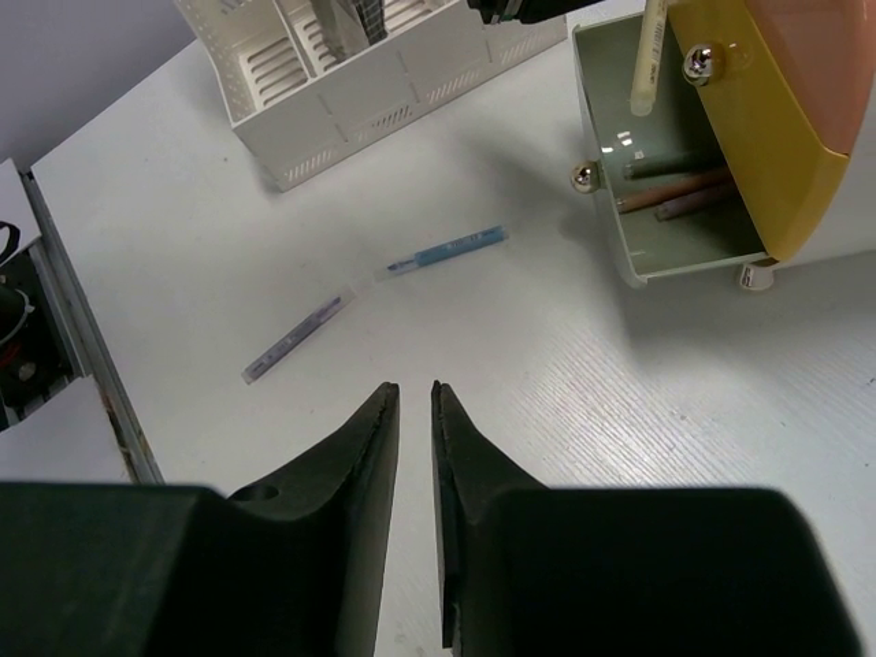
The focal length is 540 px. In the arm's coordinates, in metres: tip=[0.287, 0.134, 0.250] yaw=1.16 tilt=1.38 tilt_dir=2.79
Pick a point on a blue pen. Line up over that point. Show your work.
Blue pen: at (497, 233)
Spot straight below the gripper: (522, 523)
Gap right in the picture ≈ -0.005 m
Gap up in the picture ≈ 0.227 m
Picture right, in the arm's axes = (cos(yaw), sin(yaw)) = (cos(1.16), sin(1.16)) = (0.399, 0.917)
Picture up, in the arm's axes = (-sin(yaw), cos(yaw)) = (-0.917, 0.399)
Move = gap right × picture right + gap up × picture up = -0.005 × (0.399, 0.917) + 0.227 × (-0.917, 0.399) = (-0.210, 0.086) m
Target = tip + move = (0.287, 0.134) + (-0.210, 0.086) = (0.077, 0.220) m
Distance to move = √((-0.210)² + 0.086²) = 0.227 m
Lined up to begin with (within 0.02 m)? 0.227 ≥ 0.02, so no
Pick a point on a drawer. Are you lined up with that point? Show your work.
Drawer: at (713, 238)
Spot straight below the gripper: (522, 523)
Gap right in the picture ≈ 0.149 m
Gap up in the picture ≈ 0.181 m
Picture right, in the arm's axes = (cos(yaw), sin(yaw)) = (cos(1.16), sin(1.16)) = (0.399, 0.917)
Picture up, in the arm's axes = (-sin(yaw), cos(yaw)) = (-0.917, 0.399)
Move = gap right × picture right + gap up × picture up = 0.149 × (0.399, 0.917) + 0.181 × (-0.917, 0.399) = (-0.107, 0.209) m
Target = tip + move = (0.287, 0.134) + (-0.107, 0.209) = (0.180, 0.343) m
Distance to move = √((-0.107)² + 0.209²) = 0.235 m
Lined up (within 0.02 m)? 0.235 ≥ 0.02, so no
